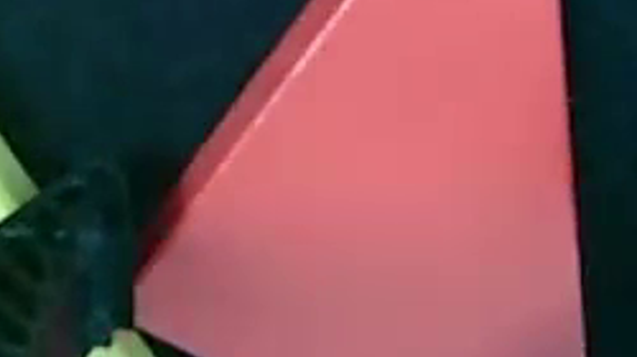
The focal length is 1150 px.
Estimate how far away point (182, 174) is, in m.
0.125
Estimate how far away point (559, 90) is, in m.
0.120
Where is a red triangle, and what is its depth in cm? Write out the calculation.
Position in the image: (368, 253)
Opposite edges: (184, 174), (568, 145)
Apparent span = √((568 - 184)² + (174 - 145)²) = 385 px
Actual span ≈ 4.1 cm
Depth = focal length · actual span / apparent span = 1150 · 4.1 / 385 = 12.2 cm
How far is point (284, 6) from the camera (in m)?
0.118
